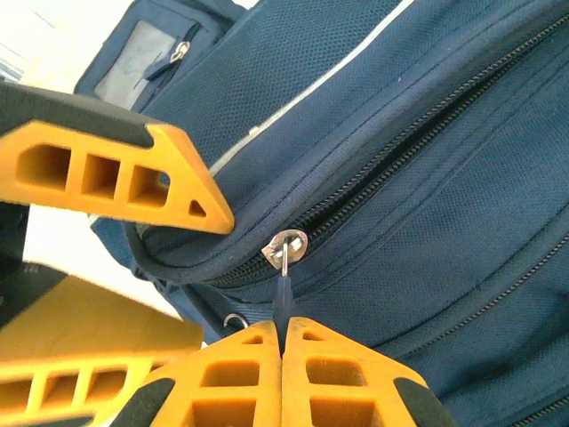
> How far is the student bag @ [444, 134] from me, looking through this camera (millimeters)? Answer in JSON.
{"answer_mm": 98}
> Between the spot at pixel [188, 181] and the spot at pixel [36, 235], which is at greater depth? Answer in JSON.
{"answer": "spot at pixel [36, 235]"}
> how far away is the spot at pixel [151, 133] from the camera in this shot
(in millimeters) Answer in JSON.
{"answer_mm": 87}
> Tell me if the spot at pixel [339, 261] is nearer to the camera than 200 millimetres. Answer in JSON.
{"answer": true}
> Work out how far the spot at pixel [25, 14] is from the spot at pixel [151, 133]. (in millimeters) Answer in JSON.
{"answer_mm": 649}
> From this vantage point, how far off is the spot at pixel [25, 14] (millimeters)? Answer in JSON.
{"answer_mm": 540}
